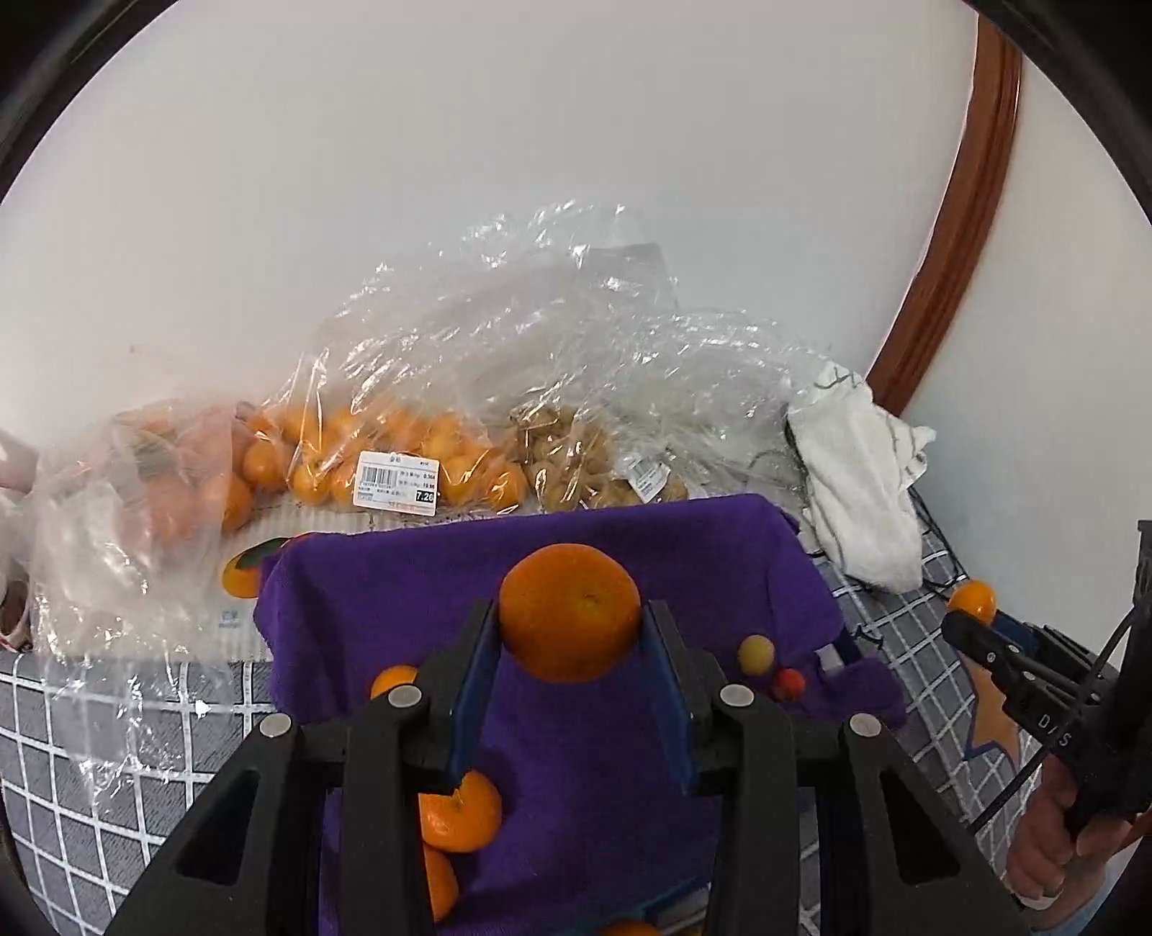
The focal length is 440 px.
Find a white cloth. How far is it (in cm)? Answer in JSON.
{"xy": [862, 456], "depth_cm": 32.3}
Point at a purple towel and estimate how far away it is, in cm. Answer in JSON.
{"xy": [602, 833], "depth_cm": 16.9}
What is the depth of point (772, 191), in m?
0.31
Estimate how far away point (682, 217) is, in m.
0.31
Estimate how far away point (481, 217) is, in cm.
26.7
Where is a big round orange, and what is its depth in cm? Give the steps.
Location: (569, 603)
Opposite edges: (499, 613), (639, 613)
Apparent span = 639 - 499 = 140 px
True span ≈ 3.6 cm
Depth = focal length × true span / apparent span = 440 × 3.6 / 140 = 11.3 cm
